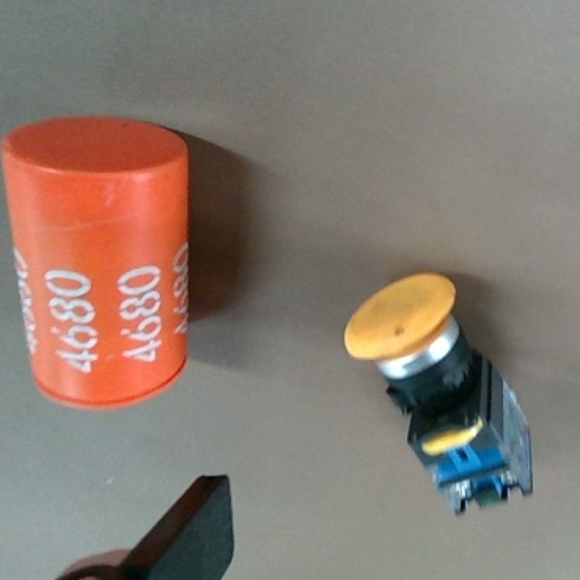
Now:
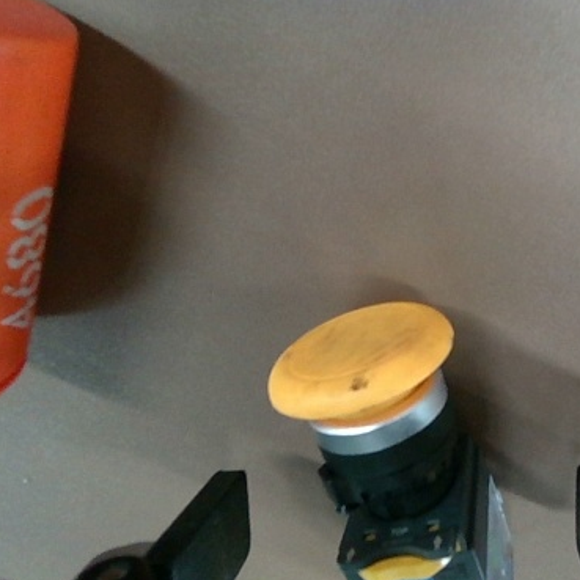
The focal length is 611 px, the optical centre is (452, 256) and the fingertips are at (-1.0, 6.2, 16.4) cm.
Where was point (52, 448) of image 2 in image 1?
[208, 411]
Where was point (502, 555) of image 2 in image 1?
[518, 430]
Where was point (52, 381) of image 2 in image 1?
[201, 365]
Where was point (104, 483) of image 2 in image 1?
[246, 429]
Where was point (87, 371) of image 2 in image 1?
[221, 355]
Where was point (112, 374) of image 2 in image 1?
[238, 354]
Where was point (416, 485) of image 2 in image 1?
[449, 389]
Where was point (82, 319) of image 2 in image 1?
[214, 320]
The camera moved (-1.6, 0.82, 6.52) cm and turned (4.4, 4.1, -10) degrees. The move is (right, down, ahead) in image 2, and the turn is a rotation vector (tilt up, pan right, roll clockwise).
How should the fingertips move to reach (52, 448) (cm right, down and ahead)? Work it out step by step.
Match in image 1: (208, 411)
Lens distortion: small
Without the rotation = (208, 411) rotated by (-4.4, -4.1, 10) degrees = (121, 416)
Disparity in x = 121 - 52 = 69 px
Pixels from centre = 121 - 452 = -331 px
Depth = (focal length × move right - pixels from centre × move ahead) / disparity = (611 × (-1.6) - (-331) × 6.52) / 69 = (-977.6 - (-2158.12)) / 69 = 1180.52 / 69 = 17.1 cm
Right of the camera = (x - centre x) × depth / focal length = (52 - 452) × 17.1 / 611 = -11.2 cm
Down from the camera = (y - centre y) × depth / focal length = (448 - 256) × 17.1 / 611 = 5.4 cm
From the fingertips = (right, down, depth) - fingertips = (-11.2, 5.4, 17.1) - (-1.0, 6.2, 16.4) = (-10.2, -0.8, 0.7) cm
Between the fingers? no
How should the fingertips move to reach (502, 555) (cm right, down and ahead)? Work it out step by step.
Match in image 1: (518, 430)
Lens distortion: small
Without the rotation = (518, 430) rotated by (-4.4, -4.1, 10) degrees = (439, 486)
Disparity in y = 486 - 555 = -69 px
Pixels from centre = 486 - 256 = 230 px
Depth = (focal length × move down - pixels from centre × move ahead) / disparity = (611 × 0.82 - 230 × 6.52) / (-69) = (501.02 - 1499.6) / (-69) = -998.58 / (-69) = 14.5 cm
Right of the camera = (x - centre x) × depth / focal length = (502 - 452) × 14.5 / 611 = 1.2 cm
Down from the camera = (y - centre y) × depth / focal length = (555 - 256) × 14.5 / 611 = 7.1 cm
From the fingertips = (right, down, depth) - fingertips = (1.2, 7.1, 14.5) - (-1.0, 6.2, 16.4) = (2.2, 0.9, -1.9) cm
Between the fingers? maybe
